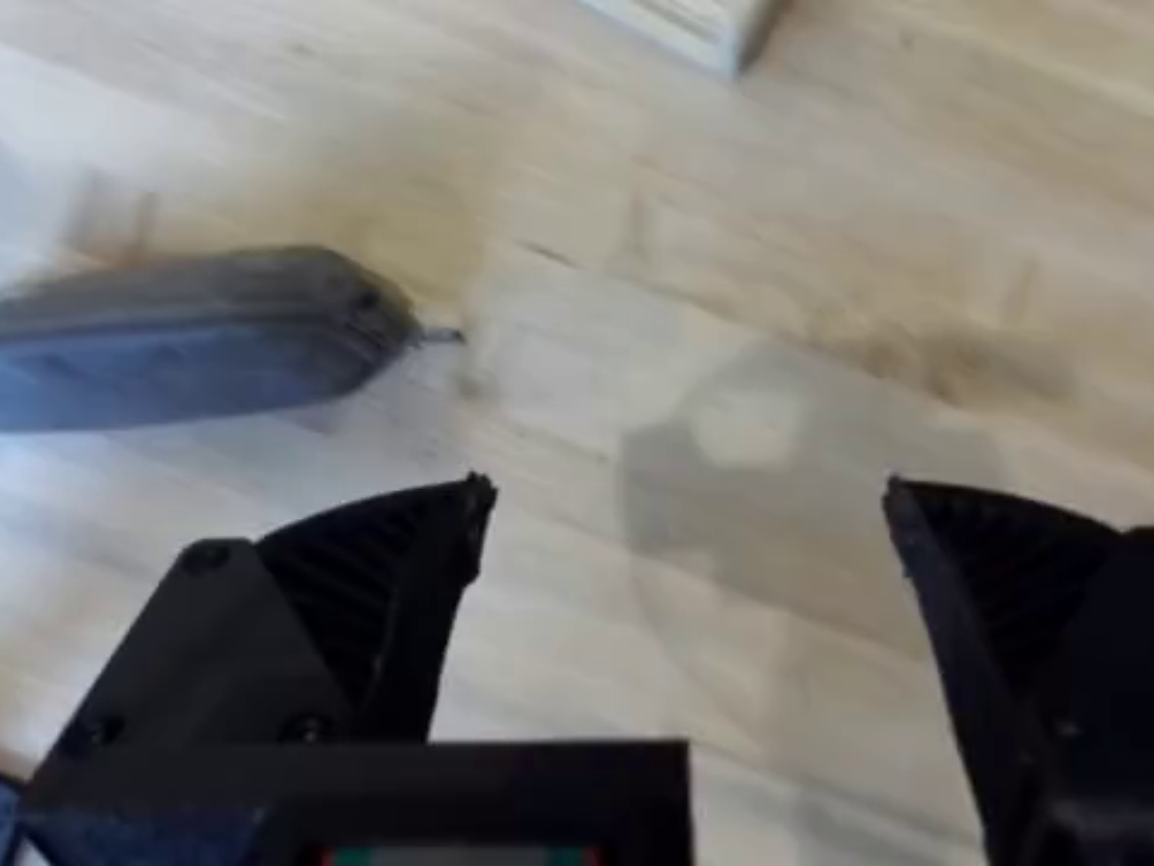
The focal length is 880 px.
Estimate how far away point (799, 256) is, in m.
0.469
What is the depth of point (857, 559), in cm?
47.5
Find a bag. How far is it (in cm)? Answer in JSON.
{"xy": [152, 342], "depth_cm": 38.5}
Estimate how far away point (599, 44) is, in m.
0.468
